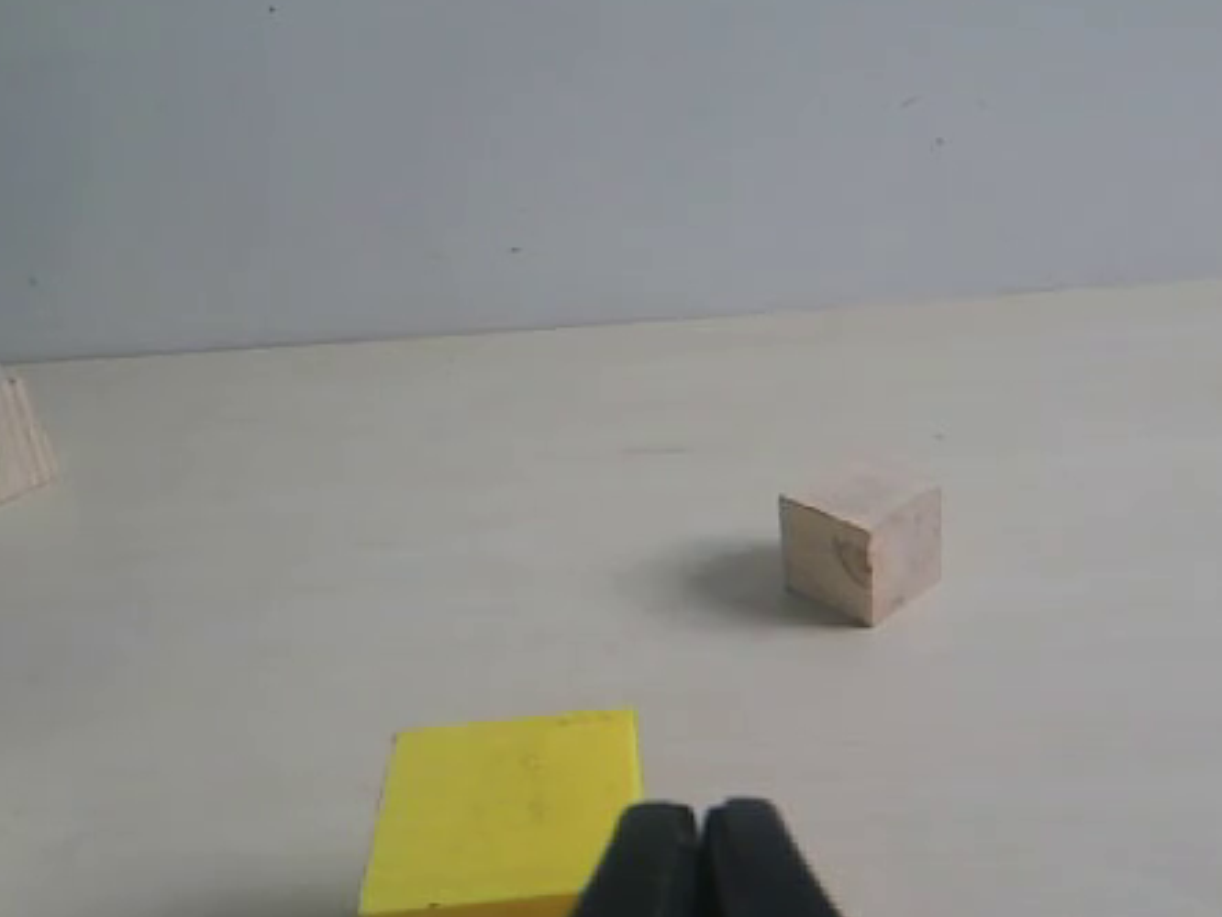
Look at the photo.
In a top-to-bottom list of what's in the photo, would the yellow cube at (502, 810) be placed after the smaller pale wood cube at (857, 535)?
Yes
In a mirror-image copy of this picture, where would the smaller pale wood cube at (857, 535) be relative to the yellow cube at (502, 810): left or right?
Left
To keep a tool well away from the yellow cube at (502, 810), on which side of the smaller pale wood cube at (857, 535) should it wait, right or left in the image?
Right
